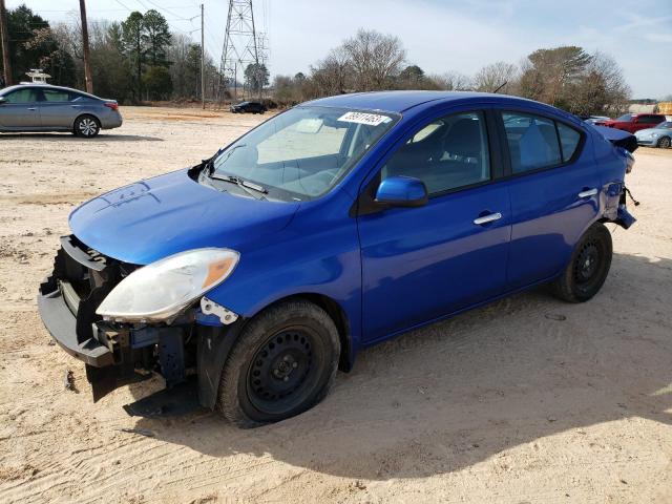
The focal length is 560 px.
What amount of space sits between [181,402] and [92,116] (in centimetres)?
1504

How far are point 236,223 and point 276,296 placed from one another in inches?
18.2

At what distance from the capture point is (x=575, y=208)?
452cm

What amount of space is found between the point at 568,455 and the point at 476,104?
2379 millimetres

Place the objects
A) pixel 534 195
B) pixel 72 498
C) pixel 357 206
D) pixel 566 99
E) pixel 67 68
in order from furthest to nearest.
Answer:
pixel 67 68 > pixel 566 99 > pixel 534 195 > pixel 357 206 > pixel 72 498

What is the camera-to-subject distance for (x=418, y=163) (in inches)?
142

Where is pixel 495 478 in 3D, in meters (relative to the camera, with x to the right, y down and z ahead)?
(0.80, 1.13, 2.79)

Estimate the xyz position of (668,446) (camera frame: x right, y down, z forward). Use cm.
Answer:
(185, 109, 311)

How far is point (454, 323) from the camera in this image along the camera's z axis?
455 cm

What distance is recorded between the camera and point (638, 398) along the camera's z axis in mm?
3588

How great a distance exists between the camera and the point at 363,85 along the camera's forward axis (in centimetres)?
5719

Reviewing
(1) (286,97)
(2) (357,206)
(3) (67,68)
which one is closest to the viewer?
(2) (357,206)

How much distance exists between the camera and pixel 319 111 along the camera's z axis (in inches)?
161

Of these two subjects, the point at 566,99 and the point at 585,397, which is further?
the point at 566,99

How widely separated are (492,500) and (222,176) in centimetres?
255

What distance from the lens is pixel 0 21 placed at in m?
29.8

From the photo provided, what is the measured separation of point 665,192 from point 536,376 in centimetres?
946

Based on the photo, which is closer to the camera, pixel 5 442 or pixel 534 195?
pixel 5 442

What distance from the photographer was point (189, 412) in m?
2.91

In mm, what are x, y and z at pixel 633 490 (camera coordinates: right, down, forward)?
(1477, 1185, 2768)

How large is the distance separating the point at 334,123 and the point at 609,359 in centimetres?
263

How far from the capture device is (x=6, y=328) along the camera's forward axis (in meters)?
4.07

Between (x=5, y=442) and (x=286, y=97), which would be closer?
(x=5, y=442)
